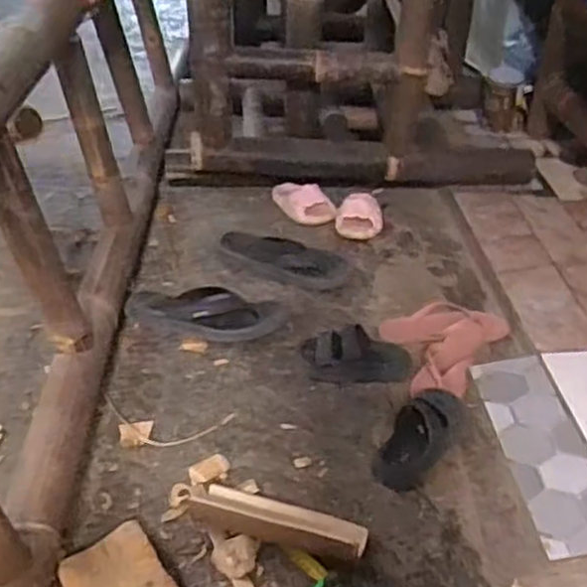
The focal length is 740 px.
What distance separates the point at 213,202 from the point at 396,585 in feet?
3.30

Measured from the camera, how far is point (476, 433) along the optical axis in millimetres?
1086

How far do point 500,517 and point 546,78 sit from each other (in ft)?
4.09

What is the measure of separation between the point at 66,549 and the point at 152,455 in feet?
0.64

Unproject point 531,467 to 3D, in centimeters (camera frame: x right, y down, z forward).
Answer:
(34.3, 25.0, 102.6)

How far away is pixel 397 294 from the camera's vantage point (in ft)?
4.60

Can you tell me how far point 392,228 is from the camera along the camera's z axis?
1.60 metres

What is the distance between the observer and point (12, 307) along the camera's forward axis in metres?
1.42

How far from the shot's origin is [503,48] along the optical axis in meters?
1.88

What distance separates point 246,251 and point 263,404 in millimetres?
378

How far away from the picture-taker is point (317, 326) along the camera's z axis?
132.6cm

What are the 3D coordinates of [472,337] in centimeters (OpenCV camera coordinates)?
(30.8, 7.7, 125.1)

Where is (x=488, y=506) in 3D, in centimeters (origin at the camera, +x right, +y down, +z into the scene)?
(27.1, 29.5, 99.0)

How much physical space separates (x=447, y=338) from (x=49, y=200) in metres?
0.93

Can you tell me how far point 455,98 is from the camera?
1.89m

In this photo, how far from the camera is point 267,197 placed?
5.537ft

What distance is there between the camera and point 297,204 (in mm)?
1614
